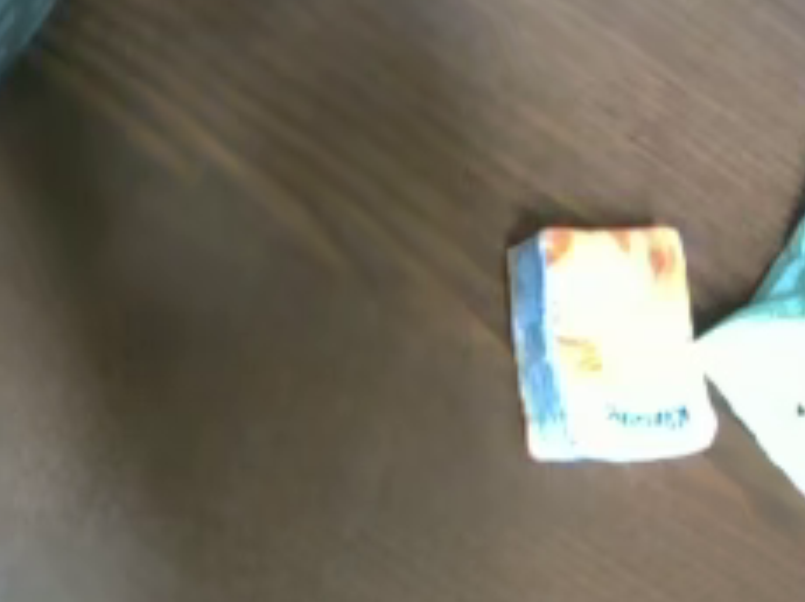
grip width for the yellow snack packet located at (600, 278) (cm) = 6
